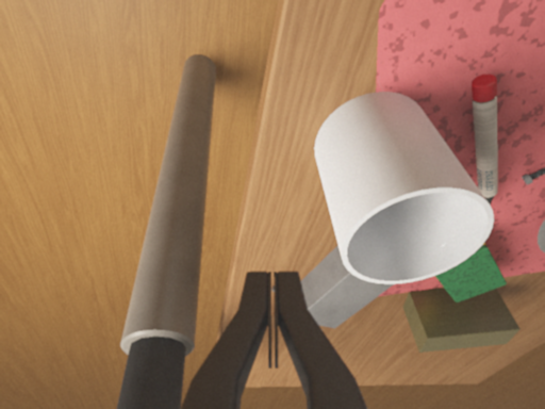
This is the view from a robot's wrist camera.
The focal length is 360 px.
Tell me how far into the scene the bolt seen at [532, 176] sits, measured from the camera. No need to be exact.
30 cm

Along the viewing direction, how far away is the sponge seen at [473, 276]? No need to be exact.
37 cm

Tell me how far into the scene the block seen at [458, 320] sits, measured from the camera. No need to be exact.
41 cm

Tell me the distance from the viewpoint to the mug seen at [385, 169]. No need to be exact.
19 cm

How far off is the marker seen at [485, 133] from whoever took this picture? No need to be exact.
26 cm

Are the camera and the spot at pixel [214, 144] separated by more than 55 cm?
Yes

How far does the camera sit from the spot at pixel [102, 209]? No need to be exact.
136 cm

